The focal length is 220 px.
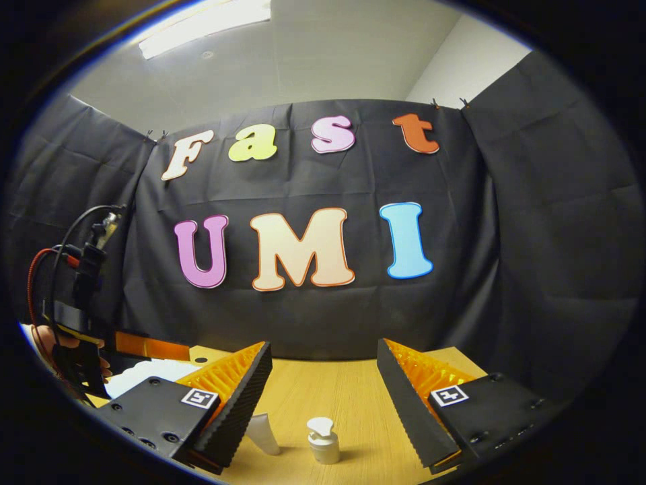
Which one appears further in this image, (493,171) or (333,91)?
(333,91)

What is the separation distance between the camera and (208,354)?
720 mm

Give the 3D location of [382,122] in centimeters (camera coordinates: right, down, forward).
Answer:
(28.6, -66.5, 86.4)

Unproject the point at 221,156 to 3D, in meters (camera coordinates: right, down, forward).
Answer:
(-0.490, -0.472, 0.870)

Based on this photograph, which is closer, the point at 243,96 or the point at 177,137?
the point at 177,137

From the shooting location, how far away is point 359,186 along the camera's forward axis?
2.676 feet

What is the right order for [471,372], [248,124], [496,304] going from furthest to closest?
[248,124] → [496,304] → [471,372]

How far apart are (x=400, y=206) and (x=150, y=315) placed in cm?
127.7

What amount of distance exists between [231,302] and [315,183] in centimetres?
63.3

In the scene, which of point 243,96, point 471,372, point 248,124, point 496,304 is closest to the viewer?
point 471,372

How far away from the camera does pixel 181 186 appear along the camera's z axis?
0.850m

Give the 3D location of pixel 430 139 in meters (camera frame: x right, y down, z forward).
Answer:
(0.512, -0.567, 0.826)

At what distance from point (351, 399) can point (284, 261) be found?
1.892 ft

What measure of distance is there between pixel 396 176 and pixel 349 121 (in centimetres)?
41.2

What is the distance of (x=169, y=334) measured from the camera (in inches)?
29.72

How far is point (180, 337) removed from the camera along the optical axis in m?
0.760

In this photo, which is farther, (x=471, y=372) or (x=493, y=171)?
(x=493, y=171)

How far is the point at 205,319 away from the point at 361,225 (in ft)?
2.553

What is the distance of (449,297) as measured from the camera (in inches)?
26.74

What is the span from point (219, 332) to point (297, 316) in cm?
36.6

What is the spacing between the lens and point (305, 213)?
0.807m

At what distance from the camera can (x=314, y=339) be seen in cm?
72.0

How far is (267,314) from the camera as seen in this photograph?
2.443 ft
